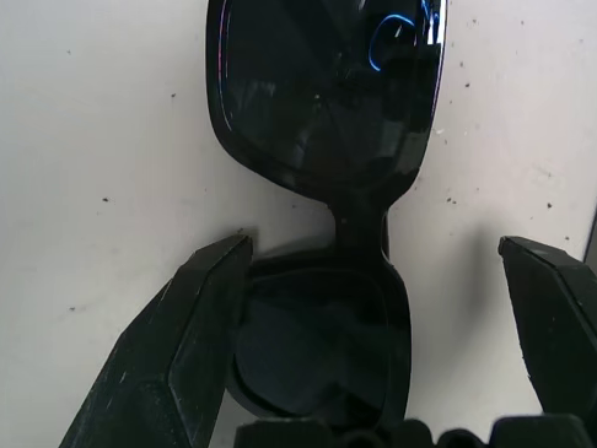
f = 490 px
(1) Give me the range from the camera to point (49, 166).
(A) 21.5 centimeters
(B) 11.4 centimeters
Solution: B
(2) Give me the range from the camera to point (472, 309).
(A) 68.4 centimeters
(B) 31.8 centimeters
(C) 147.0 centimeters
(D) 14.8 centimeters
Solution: D
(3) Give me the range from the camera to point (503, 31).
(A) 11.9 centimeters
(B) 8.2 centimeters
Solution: A
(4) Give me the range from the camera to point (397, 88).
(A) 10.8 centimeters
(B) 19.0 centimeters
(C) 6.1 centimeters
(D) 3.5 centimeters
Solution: A
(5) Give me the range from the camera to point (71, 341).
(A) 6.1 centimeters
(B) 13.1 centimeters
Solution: B
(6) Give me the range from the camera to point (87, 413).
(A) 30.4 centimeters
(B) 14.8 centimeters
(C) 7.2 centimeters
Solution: C
